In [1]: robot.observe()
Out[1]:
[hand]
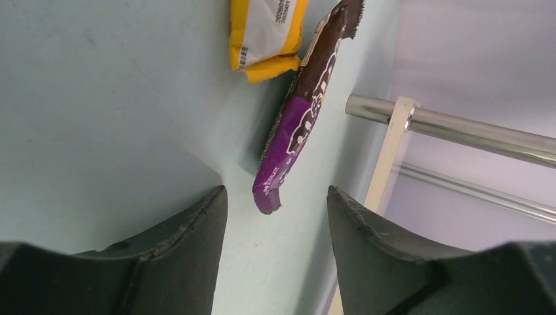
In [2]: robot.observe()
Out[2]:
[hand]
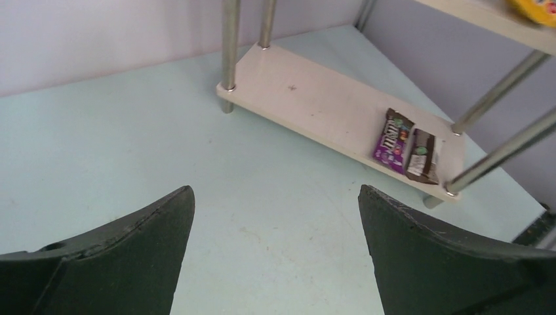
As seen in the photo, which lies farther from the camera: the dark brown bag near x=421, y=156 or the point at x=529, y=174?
point at x=529, y=174

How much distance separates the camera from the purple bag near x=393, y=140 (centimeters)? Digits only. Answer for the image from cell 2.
53.0

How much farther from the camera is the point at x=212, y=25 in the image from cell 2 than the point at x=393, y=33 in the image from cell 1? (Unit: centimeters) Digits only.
23.8

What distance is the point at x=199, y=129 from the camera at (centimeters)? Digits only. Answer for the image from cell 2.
56.3

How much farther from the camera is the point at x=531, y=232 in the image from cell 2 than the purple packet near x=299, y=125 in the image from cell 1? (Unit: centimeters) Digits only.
42.3

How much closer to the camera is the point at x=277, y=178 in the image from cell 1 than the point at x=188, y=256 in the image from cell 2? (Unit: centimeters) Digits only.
27.1

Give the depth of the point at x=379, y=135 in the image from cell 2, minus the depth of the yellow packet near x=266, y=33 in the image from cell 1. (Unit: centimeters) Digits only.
44.3

